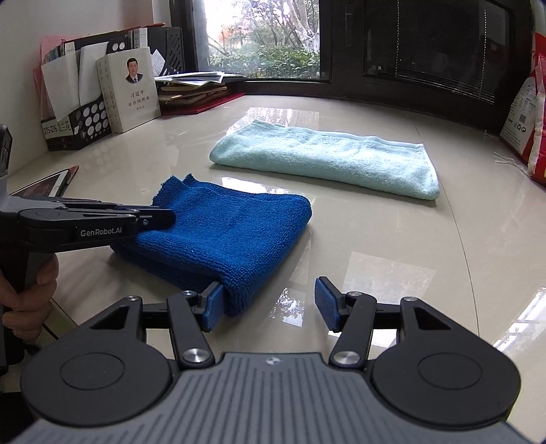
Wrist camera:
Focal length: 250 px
The camera sees the light-blue towel @ (323, 160) at a depth of 11.8 inches.
The real-world distance between the table @ (392, 273) and the folded blue towel @ (225, 235) is approximately 5.6 inches.
The z-distance from the camera to point (230, 276) is 5.7 inches.
Of the table @ (392, 273) and point (378, 126), nearest the camera position is the table @ (392, 273).
